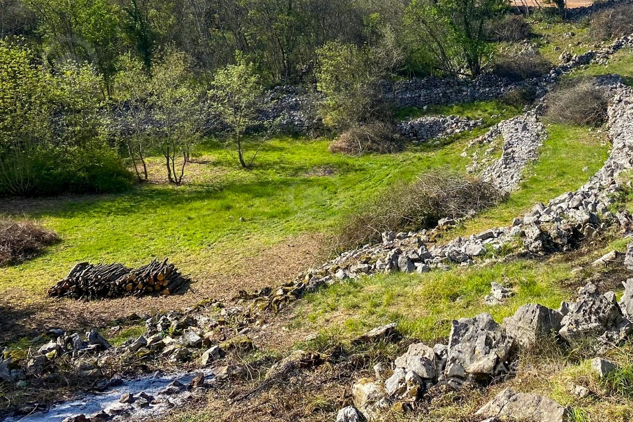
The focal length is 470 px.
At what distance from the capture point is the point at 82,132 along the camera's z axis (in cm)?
2316

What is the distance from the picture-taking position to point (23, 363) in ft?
23.3

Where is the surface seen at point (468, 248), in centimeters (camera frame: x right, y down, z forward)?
(319, 79, 996)

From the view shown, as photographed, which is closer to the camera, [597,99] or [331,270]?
[331,270]

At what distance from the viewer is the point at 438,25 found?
3066 cm

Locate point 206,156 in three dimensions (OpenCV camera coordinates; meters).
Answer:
(-6.44, -3.17, 27.77)

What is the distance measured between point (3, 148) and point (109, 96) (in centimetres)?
1016

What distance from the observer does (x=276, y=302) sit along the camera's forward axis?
9.27 metres

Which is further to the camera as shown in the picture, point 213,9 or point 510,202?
point 213,9

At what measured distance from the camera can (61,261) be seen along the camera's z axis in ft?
50.1

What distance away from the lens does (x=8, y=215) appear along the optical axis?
62.1 feet

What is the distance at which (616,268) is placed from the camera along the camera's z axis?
23.9 feet

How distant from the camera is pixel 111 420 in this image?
5504mm

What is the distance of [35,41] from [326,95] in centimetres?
2601

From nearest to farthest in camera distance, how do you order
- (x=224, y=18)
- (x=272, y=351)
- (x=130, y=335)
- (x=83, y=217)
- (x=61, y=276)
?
1. (x=272, y=351)
2. (x=130, y=335)
3. (x=61, y=276)
4. (x=83, y=217)
5. (x=224, y=18)

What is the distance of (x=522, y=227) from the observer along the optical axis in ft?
33.7

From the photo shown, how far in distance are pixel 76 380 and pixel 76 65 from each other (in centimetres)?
3352

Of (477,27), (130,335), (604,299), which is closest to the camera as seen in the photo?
(604,299)

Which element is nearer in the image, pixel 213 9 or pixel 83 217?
pixel 83 217

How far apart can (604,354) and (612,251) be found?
3737 mm

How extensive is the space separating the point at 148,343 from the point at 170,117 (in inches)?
693

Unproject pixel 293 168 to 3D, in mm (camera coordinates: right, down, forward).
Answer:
(-1201, -2223, 24828)

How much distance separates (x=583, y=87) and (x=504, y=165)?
7.37 metres
